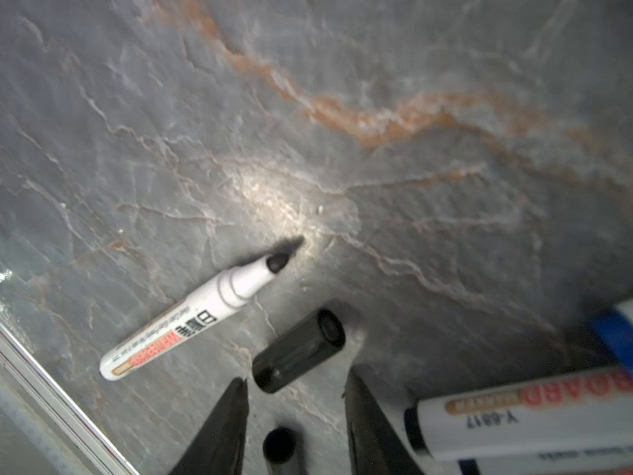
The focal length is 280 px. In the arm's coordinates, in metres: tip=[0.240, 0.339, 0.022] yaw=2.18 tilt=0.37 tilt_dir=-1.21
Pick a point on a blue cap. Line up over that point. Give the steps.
Blue cap: at (616, 324)
Going straight down, the gripper lands at: (302, 369)
Gap right in the picture: about 0.070 m
Gap up in the picture: about 0.045 m
Picture right, in the arm's axes = (cos(yaw), sin(yaw)) = (cos(2.18), sin(2.18)) = (-0.572, 0.820)
Picture up, in the arm's axes = (-sin(yaw), cos(yaw)) = (-0.820, -0.572)
Move = gap right * picture right + gap up * picture up = 0.070 * (-0.572, 0.820) + 0.045 * (-0.820, -0.572) = (-0.077, 0.032) m
Goal = tip + move = (0.240, 0.339) + (-0.077, 0.032) = (0.163, 0.371) m
Length of the move = sqrt((-0.077)^2 + 0.032^2) = 0.083 m
Lined up before the move (within 0.02 m)? 0.083 >= 0.02, so no
